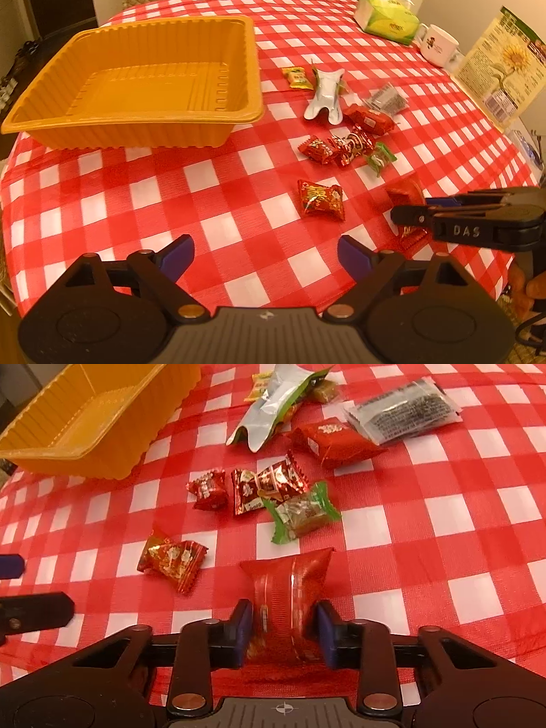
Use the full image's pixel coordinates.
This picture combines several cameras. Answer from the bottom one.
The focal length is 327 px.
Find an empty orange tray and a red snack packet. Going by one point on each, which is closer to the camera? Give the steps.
Empty orange tray: at (110, 401), depth ≈ 37.2 cm
Red snack packet: at (284, 589), depth ≈ 13.0 cm
Compare the depths: 13.0 < 37.2
Closer to the camera: red snack packet
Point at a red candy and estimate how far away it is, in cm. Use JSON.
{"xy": [173, 558], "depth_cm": 19.4}
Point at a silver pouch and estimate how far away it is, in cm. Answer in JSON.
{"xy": [272, 401], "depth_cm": 24.2}
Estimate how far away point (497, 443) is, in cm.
20.2
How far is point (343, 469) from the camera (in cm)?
21.9
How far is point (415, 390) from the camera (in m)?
0.219
